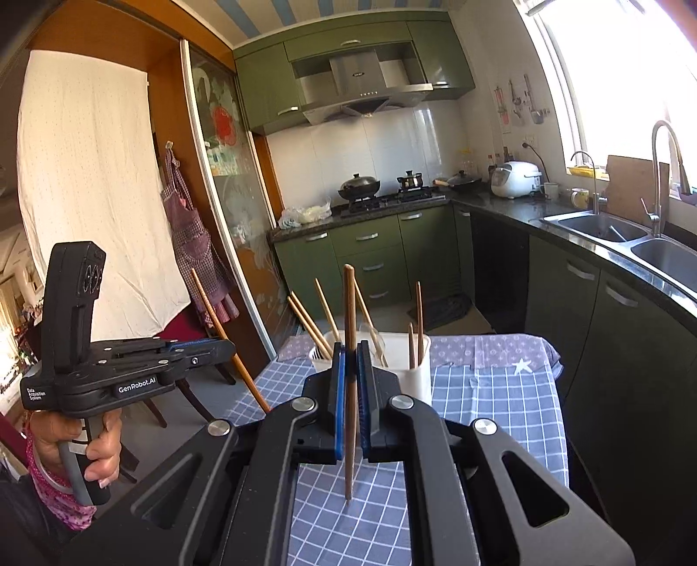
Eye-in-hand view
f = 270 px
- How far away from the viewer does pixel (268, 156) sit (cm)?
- 201.1 centimeters.
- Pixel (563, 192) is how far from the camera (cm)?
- 106.8 centimeters.
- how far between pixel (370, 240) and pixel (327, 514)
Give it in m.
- 1.663 meters.
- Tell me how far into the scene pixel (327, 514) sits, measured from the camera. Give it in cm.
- 25.0 centimeters.
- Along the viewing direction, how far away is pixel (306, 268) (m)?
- 1.882 meters.
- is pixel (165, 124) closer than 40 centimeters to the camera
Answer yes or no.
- No.
